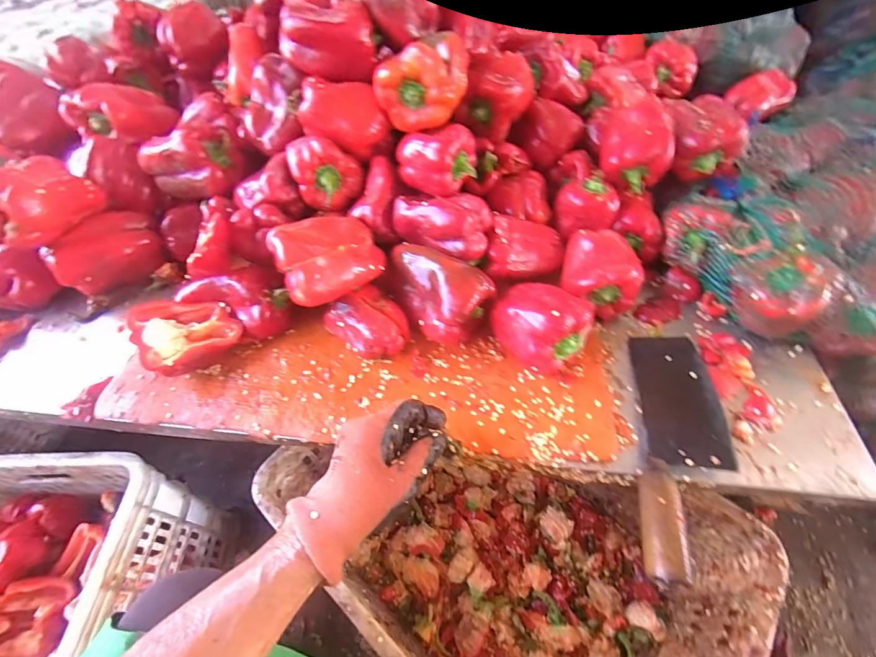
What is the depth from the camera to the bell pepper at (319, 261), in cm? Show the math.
Edges: (279, 271), (370, 230)
Real size across the view ~ 10.3 cm
Size in the image = sqrt((370 - 279)**2 + (271 - 230)**2) = 100 px
Focal length ~ 390 px
Distance = focal length * real size / size in the image = 390 * 10.3 / 100 = 40.2 cm
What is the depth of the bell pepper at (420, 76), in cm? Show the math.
Edges: (424, 37), (424, 130)
Real size across the view ~ 10.2 cm
Size in the image = 130 - 37 = 93 px
Distance = focal length * real size / size in the image = 390 * 10.2 / 93 = 42.8 cm
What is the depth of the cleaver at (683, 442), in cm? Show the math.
Edges: (673, 337), (689, 584)
Real size across the view ~ 22.1 cm
Size in the image = sqrt((689 - 673)**2 + (584 - 337)**2) = 248 px
Distance = focal length * real size / size in the image = 390 * 22.1 / 248 = 34.8 cm
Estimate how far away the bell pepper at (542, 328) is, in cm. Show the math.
Edges: (494, 303), (583, 346)
Real size across the view ~ 10.2 cm
Size in the image = sqrt((583 - 494)**2 + (346 - 303)**2) = 99 px
Distance = focal length * real size / size in the image = 390 * 10.2 / 99 = 40.2 cm
